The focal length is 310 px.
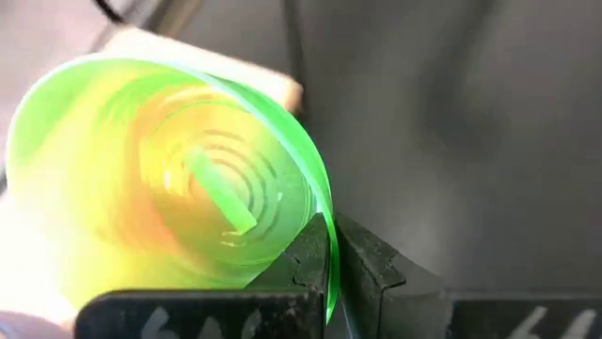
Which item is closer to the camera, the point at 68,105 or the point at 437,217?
the point at 68,105

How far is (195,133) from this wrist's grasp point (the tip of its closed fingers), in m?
0.08

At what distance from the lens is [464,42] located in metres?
0.31

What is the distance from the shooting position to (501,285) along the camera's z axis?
0.800 ft

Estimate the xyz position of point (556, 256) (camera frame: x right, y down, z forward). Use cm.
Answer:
(20.6, 6.9, 24.6)

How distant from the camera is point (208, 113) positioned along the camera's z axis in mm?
137

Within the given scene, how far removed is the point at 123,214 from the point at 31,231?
3.3 cm

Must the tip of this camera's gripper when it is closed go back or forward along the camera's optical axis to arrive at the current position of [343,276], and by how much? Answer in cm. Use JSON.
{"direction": "back", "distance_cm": 2.3}

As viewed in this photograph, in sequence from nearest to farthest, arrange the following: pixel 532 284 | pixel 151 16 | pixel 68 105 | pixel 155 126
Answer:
1. pixel 68 105
2. pixel 155 126
3. pixel 532 284
4. pixel 151 16

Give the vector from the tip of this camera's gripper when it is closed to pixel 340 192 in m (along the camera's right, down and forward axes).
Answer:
(0.023, -0.001, 0.170)

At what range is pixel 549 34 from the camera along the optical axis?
0.30 metres

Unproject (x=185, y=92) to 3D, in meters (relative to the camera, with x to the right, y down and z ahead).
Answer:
(-0.051, -0.035, 0.132)

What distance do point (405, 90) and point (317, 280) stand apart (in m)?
0.28

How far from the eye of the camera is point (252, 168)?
0.14 m

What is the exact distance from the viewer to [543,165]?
0.27 m

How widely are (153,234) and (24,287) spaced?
181mm

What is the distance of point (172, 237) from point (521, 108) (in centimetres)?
31.4

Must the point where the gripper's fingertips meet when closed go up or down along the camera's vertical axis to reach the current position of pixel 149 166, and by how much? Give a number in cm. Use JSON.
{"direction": "up", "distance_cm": 2.2}

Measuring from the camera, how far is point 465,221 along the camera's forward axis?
0.26m

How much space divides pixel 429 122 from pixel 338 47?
0.406 feet

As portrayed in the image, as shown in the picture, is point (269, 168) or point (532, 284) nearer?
point (269, 168)

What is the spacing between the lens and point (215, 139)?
141 mm

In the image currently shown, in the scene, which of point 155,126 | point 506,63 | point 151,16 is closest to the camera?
point 155,126

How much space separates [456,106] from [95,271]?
304 mm

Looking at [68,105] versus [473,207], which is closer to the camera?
[68,105]

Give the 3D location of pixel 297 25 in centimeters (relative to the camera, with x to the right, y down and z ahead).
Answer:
(-0.7, -16.2, 33.6)

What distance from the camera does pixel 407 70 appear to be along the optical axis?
0.31 m
